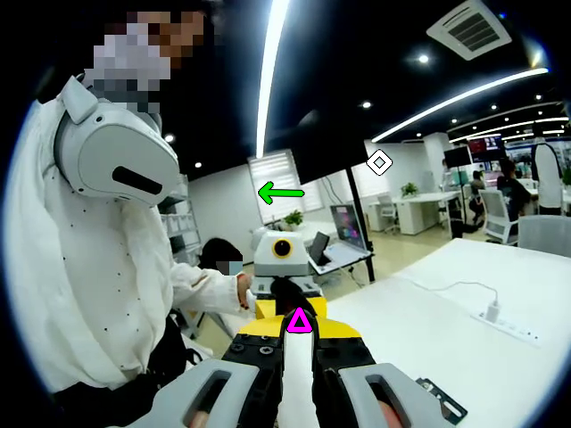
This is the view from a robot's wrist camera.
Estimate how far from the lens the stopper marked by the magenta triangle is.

0.4 ft

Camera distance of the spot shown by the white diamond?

15.8 ft

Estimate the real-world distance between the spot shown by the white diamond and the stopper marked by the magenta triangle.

18.5 ft

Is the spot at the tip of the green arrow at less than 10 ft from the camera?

No

